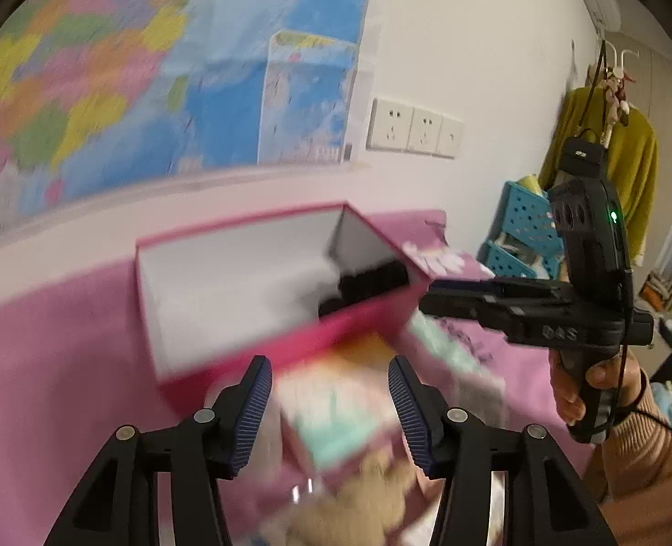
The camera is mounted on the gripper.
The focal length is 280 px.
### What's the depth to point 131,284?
29.7 cm

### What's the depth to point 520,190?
70.2 cm

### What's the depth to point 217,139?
29.8 cm

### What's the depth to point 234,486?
17.3 cm

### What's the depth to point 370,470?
17.2 cm

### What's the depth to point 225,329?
30.5 cm

